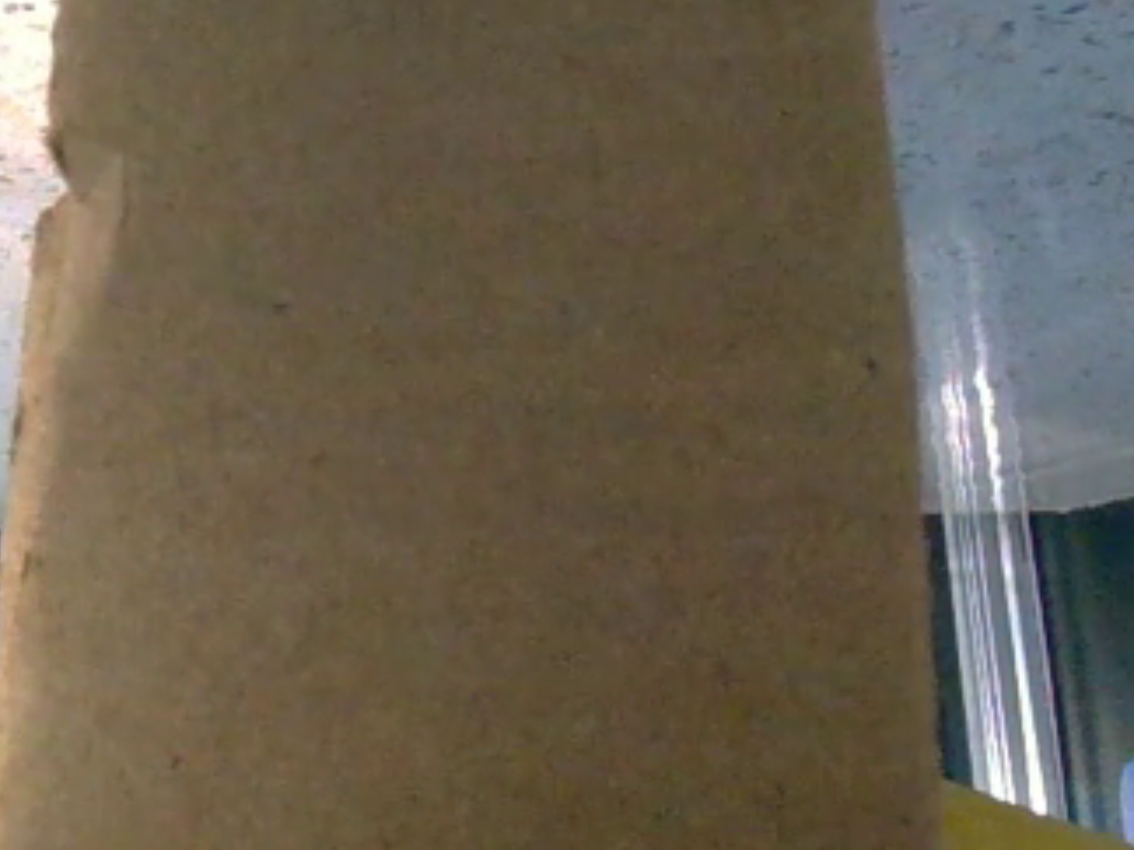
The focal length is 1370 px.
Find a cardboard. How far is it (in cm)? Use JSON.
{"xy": [460, 711], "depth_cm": 5.7}
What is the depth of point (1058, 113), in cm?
20.1
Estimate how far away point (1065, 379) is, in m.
0.41
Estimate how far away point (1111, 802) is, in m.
0.77
